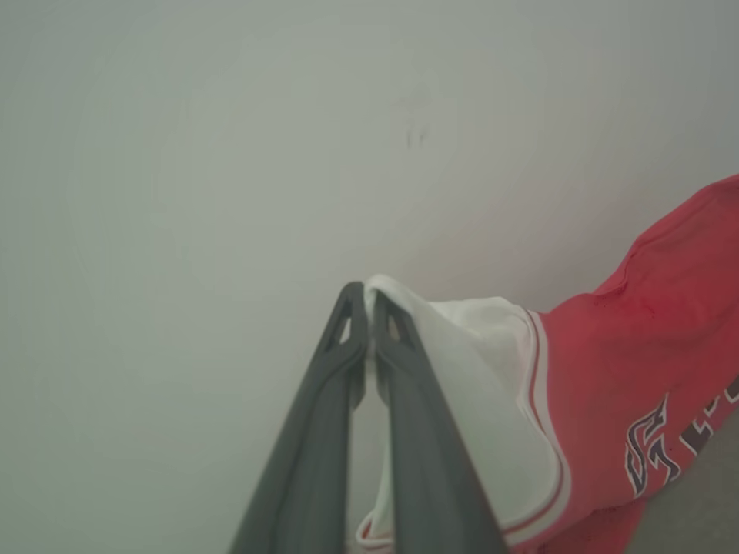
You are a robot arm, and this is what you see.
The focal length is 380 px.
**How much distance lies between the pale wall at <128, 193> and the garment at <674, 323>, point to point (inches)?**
16.2

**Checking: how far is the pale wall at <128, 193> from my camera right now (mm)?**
310

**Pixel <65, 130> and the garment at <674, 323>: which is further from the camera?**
pixel <65, 130>

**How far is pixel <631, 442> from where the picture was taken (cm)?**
22.8

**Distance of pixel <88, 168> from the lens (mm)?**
301

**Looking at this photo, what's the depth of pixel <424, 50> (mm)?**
303

